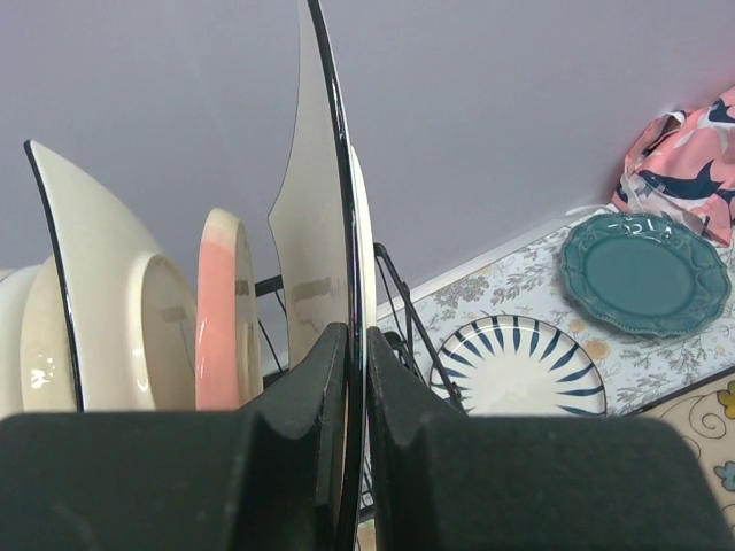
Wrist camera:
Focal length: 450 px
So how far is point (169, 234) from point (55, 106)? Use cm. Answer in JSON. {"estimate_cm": 14.4}
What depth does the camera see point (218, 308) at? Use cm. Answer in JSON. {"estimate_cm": 18.8}
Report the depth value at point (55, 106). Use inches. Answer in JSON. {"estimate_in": 12.2}
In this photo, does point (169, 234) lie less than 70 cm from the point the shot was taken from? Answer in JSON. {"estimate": true}
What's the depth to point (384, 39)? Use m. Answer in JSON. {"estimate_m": 0.385}
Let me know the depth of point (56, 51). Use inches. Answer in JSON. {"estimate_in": 11.4}
